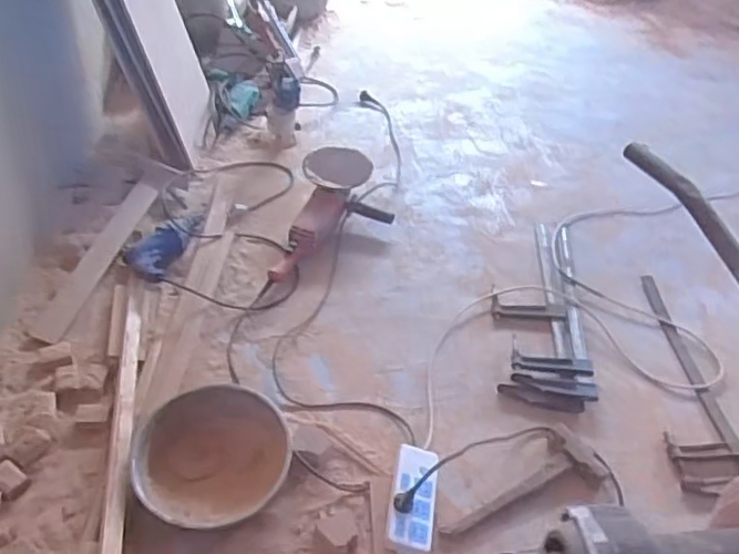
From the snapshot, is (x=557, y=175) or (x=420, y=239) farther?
(x=557, y=175)

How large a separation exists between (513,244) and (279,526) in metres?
0.92

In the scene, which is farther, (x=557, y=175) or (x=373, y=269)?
(x=557, y=175)

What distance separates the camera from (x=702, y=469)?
1.33 metres

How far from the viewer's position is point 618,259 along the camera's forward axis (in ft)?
5.77

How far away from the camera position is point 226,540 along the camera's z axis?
116.7 centimetres

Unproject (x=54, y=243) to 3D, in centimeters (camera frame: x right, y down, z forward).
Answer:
(-72.0, -7.7, 157.8)

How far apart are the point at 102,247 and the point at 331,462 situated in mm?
775

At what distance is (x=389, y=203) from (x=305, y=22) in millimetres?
971

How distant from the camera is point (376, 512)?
4.036 ft

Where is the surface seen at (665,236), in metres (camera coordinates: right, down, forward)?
(0.782, -0.107, 1.822)

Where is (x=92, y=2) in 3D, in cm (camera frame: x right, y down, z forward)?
(-66.2, -65.6, 164.7)

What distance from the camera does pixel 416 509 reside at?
1.20m

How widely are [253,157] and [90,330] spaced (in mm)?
693

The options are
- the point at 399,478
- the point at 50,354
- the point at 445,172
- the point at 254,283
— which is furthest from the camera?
the point at 445,172

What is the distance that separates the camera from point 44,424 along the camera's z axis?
1269mm

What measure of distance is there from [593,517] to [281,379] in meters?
1.15

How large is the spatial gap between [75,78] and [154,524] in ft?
4.06

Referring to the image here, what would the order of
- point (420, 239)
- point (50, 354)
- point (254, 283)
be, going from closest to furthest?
point (50, 354), point (254, 283), point (420, 239)

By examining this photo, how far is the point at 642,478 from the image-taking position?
1322 mm

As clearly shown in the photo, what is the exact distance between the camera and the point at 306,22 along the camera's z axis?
8.030 ft

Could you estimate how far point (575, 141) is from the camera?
218.8cm
